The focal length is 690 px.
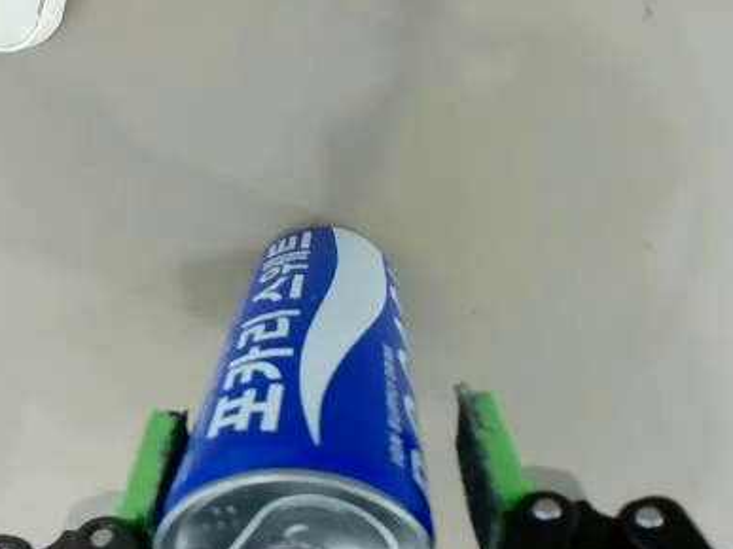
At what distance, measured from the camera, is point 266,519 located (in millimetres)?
106

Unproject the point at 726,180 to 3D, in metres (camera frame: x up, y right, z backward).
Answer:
(0.032, 0.128, -0.216)

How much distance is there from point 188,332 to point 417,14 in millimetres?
135

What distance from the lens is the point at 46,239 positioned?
0.225 metres

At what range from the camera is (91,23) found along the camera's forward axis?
197mm

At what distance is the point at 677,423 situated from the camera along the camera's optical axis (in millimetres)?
253

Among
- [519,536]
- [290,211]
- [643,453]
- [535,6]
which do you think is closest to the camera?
[519,536]

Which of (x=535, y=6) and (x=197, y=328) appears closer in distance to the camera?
(x=535, y=6)

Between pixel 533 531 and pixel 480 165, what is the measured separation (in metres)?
0.135

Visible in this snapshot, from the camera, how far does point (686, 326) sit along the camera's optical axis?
0.778ft

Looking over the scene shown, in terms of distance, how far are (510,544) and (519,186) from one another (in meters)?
0.139

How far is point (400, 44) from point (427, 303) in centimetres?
8.8

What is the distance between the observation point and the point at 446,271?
22.9 centimetres

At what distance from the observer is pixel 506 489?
118mm

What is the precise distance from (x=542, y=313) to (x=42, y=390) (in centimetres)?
19.5

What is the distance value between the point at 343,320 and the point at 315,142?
0.249 feet

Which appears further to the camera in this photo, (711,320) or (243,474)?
(711,320)

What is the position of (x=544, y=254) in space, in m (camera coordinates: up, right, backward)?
(0.007, 0.061, -0.227)

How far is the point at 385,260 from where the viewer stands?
206 millimetres

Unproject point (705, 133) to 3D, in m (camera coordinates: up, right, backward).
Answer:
(0.047, 0.117, -0.210)

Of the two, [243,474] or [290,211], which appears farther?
[290,211]

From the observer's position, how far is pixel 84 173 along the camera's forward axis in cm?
21.6

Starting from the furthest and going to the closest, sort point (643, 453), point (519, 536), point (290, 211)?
point (643, 453), point (290, 211), point (519, 536)
